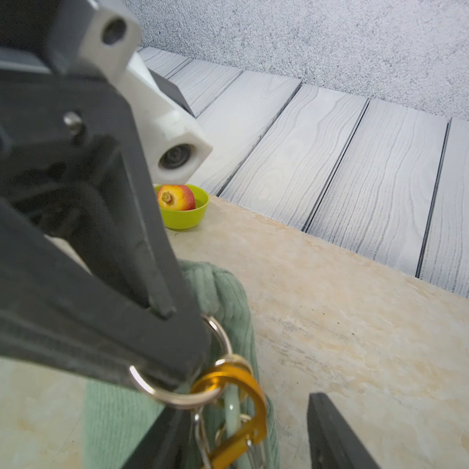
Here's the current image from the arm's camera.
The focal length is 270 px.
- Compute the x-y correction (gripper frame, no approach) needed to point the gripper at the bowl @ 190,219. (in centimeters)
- left: 10.1 centimeters, down: 7.8 centimeters
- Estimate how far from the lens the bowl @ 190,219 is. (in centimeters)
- about 44.6 centimeters
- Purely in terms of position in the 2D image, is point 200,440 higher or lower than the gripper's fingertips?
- lower
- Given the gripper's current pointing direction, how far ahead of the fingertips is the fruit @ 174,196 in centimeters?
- about 35.4 centimeters
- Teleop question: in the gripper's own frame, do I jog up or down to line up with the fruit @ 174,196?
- down
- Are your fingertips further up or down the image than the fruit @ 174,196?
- down
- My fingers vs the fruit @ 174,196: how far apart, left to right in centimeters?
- left: 12.3 centimeters
